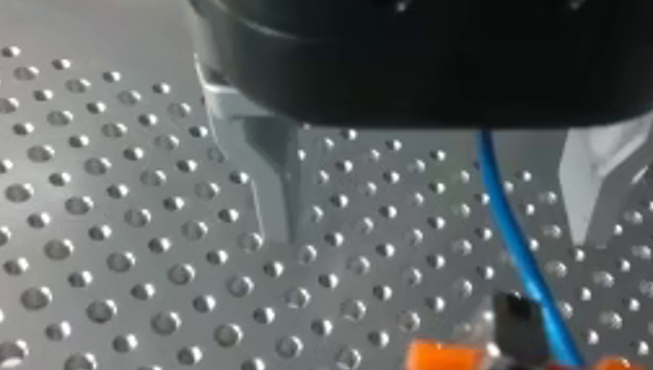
quick check: the fork clip at column 519, row 353 or the surface at column 304, row 288 closer to cam? Answer in a sentence.
Comparing the fork clip at column 519, row 353 with the surface at column 304, row 288, the nearer to the camera is the fork clip at column 519, row 353.
distance from camera to the surface at column 133, row 169? Answer in a sentence.
The camera sees the surface at column 133, row 169 at a depth of 29.8 cm.
How far is the perforated table at column 14, row 280 away from the fork clip at column 519, row 353? Answer in a sentence.
The segment joining the perforated table at column 14, row 280 and the fork clip at column 519, row 353 has a length of 21.9 cm.
Which one's nearer, the surface at column 573, row 298 or the surface at column 242, row 329? Answer in a sentence.
Weighing the surface at column 573, row 298 against the surface at column 242, row 329 for camera distance, the nearer is the surface at column 242, row 329.
If I'm looking through this camera, how far away is the perforated table at column 14, row 280? Answer in a sentence.
The estimated depth of the perforated table at column 14, row 280 from the camera is 25.6 cm.
How far into the scene is the surface at column 63, row 177, counting from the camera? Answer in a sentence.
The distance between the lens and the surface at column 63, row 177 is 29.0 cm.
